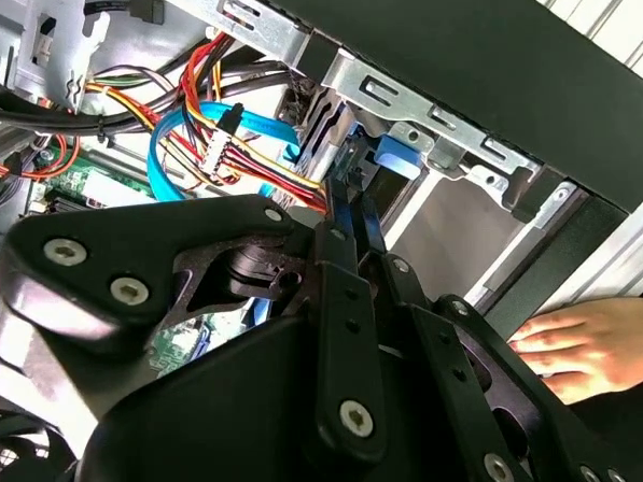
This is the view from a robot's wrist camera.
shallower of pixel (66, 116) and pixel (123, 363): pixel (123, 363)
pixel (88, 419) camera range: 6.2 cm
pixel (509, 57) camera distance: 12.6 cm
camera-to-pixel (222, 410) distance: 6.5 cm
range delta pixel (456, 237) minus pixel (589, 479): 16.2 cm
